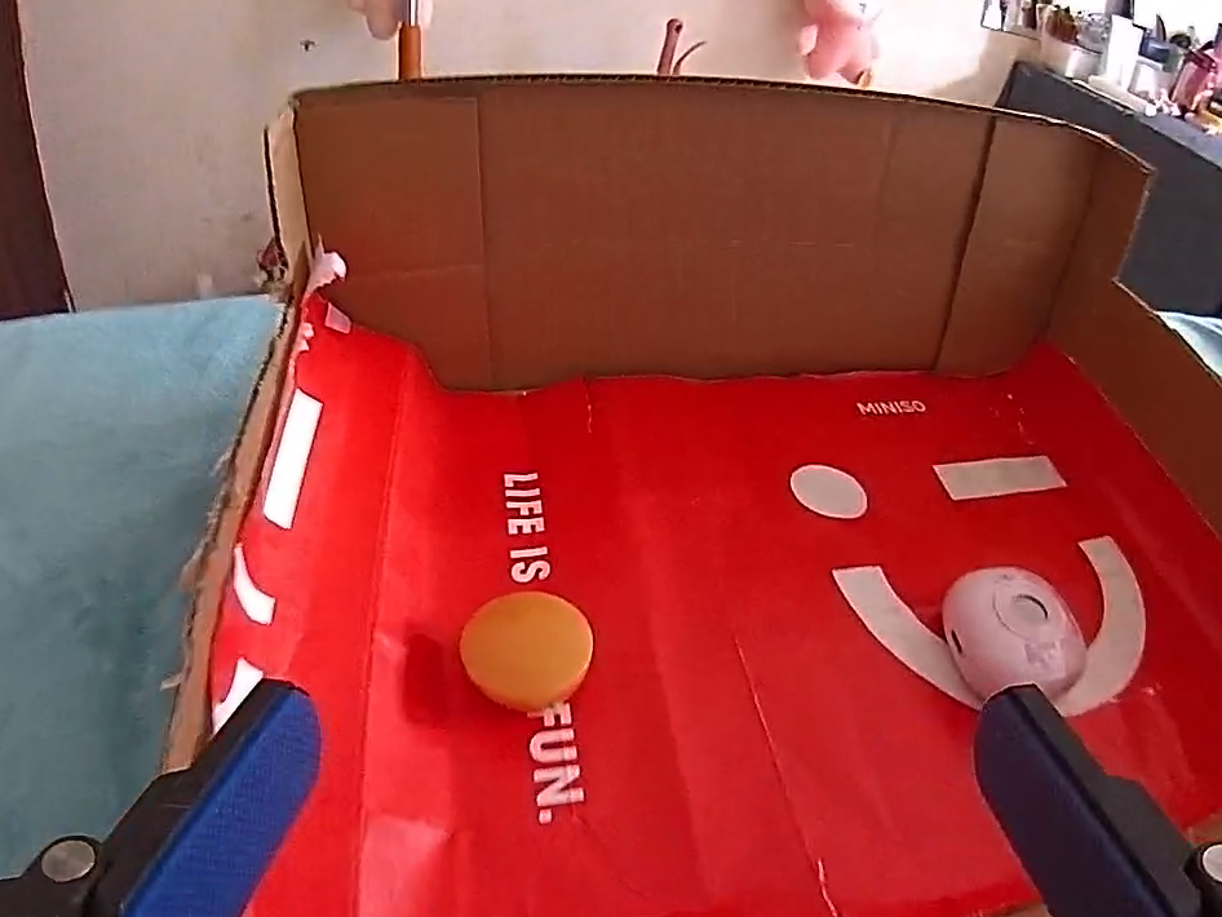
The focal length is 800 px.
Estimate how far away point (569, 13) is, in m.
1.144
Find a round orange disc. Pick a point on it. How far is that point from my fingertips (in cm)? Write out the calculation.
Where the fingertips would meet: pixel (640, 672), depth ≈ 13.1 cm
Round orange disc: pixel (523, 650), depth ≈ 22.1 cm
Ahead = object depth − fingertip depth = 22.1 − 13.1 = 9.0 cm
Right of the fingertips ≈ -3.3 cm
Down from the fingertips ≈ 1.8 cm
Straight-line distance = √(ahead² + right² + down²) = √(9.0² + (-3.3)² + 1.8²) = 9.8 cm
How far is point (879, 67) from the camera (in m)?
1.313
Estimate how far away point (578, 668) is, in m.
0.219
